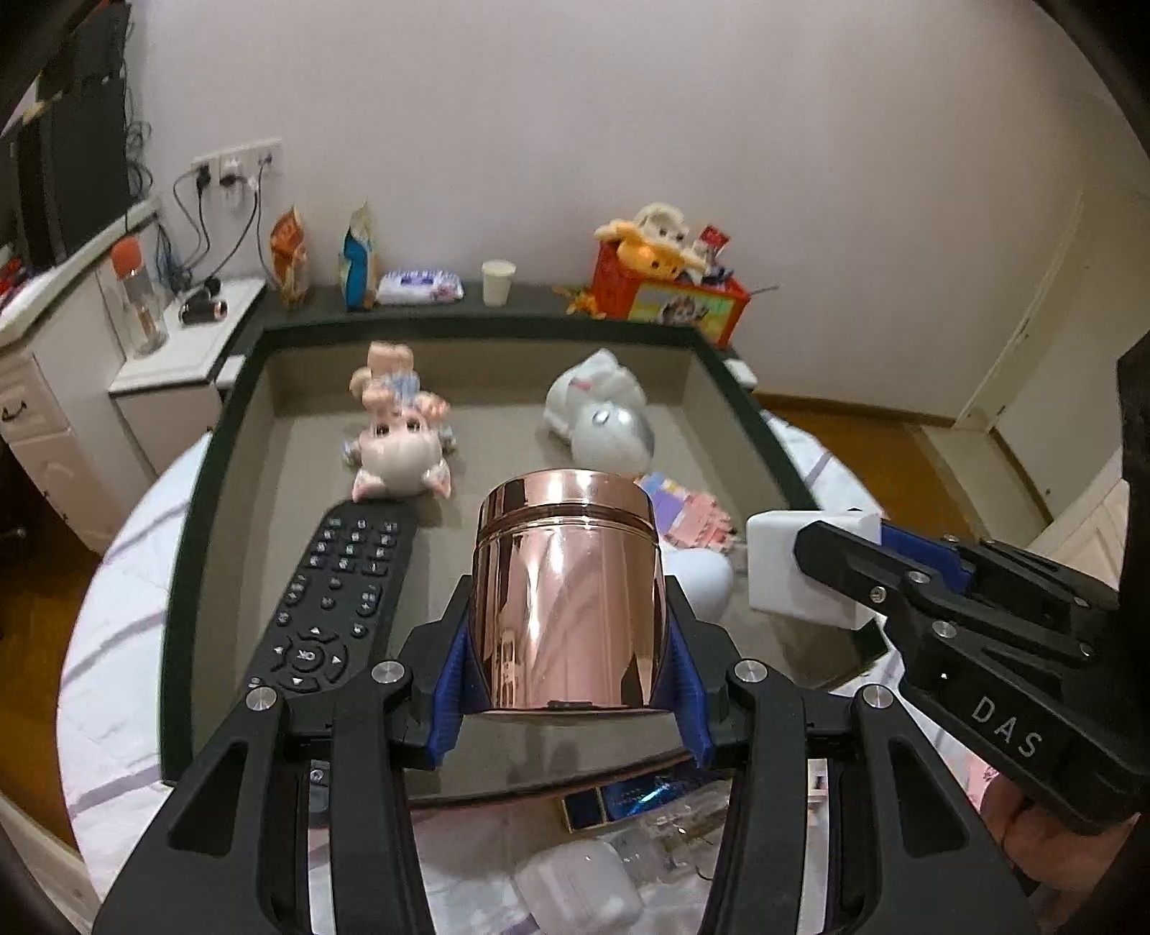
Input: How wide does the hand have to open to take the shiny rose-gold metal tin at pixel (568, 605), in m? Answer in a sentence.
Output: The width across the shiny rose-gold metal tin at pixel (568, 605) works out to 0.042 m.
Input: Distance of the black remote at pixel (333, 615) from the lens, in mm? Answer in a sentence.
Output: The black remote at pixel (333, 615) is at a depth of 131 mm.
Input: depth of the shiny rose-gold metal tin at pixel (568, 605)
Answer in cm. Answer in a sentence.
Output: The camera sees the shiny rose-gold metal tin at pixel (568, 605) at a depth of 8.2 cm.
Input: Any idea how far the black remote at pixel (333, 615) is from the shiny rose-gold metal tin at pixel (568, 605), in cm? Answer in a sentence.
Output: A string stretched from the black remote at pixel (333, 615) to the shiny rose-gold metal tin at pixel (568, 605) would measure 9.7 cm.
